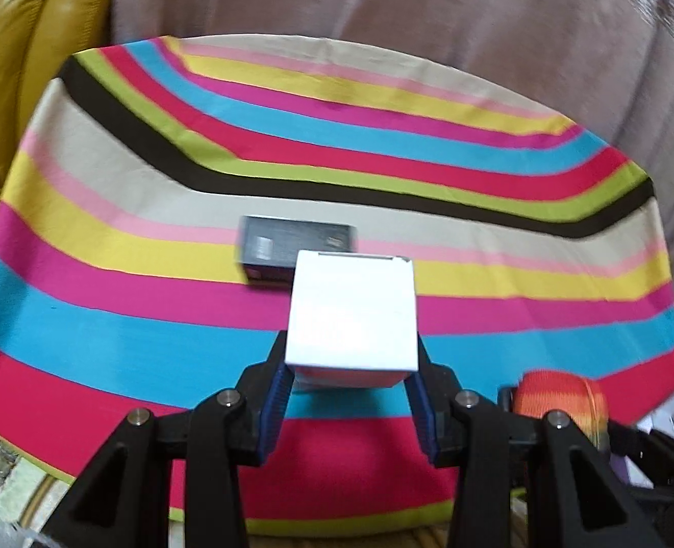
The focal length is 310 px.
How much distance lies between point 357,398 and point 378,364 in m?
0.113

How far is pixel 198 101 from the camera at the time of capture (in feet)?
1.213

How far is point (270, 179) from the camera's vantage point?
1.162ft

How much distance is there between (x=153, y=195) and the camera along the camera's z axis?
0.912ft

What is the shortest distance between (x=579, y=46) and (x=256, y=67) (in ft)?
2.063

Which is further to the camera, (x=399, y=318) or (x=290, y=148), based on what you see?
(x=290, y=148)

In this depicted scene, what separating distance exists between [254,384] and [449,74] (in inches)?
23.69

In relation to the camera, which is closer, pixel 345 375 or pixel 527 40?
pixel 345 375

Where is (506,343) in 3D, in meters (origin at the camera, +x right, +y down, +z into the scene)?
(0.143, 0.061, 0.234)

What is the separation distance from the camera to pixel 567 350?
0.776 ft

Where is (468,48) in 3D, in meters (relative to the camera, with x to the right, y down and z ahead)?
(0.243, -0.420, 0.441)

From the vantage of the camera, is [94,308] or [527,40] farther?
[527,40]

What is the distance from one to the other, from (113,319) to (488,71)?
68.6 centimetres

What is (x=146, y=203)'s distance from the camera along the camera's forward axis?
0.269 metres

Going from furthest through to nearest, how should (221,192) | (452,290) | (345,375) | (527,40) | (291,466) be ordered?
(527,40), (221,192), (452,290), (291,466), (345,375)

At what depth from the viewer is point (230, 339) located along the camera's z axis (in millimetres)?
203

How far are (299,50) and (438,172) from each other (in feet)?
1.009

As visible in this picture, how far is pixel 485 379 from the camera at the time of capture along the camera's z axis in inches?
8.19

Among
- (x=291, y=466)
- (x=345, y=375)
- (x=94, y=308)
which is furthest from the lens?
(x=94, y=308)

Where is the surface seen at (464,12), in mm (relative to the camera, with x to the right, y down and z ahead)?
(221, -462, 379)

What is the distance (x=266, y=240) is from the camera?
0.705 ft

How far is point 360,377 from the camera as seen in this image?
0.099 m

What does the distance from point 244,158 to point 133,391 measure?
310mm
